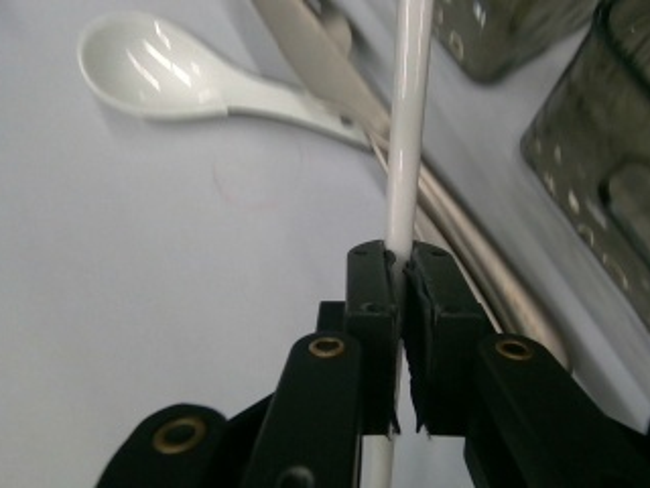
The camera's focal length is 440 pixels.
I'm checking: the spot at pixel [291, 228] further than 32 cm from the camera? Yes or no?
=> No
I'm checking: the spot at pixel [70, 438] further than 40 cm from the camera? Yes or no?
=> No
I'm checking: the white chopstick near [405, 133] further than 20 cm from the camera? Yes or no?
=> No
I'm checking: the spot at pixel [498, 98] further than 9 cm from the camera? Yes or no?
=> Yes
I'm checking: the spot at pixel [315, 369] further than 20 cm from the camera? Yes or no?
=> No
